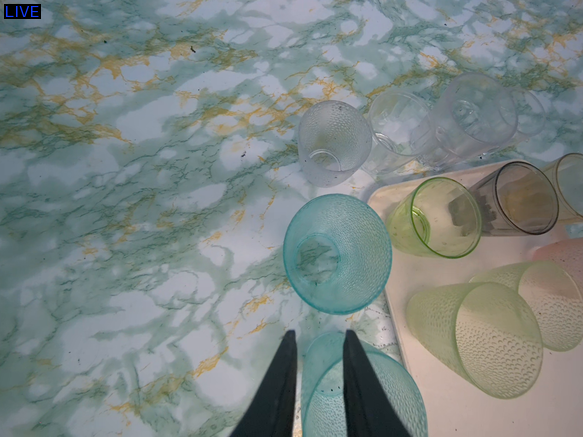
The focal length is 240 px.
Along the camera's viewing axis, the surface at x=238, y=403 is 25.7 cm out.
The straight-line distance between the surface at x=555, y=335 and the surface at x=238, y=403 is 30.2 cm.
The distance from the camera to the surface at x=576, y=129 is 33.8 cm.
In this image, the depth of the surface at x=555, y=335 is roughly 20.4 cm.
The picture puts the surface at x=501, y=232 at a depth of 24.0 cm.
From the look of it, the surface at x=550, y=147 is 32.9 cm from the camera.
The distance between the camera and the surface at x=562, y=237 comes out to 29.7 cm.
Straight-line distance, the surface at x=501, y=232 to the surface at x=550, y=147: 22.8 cm.
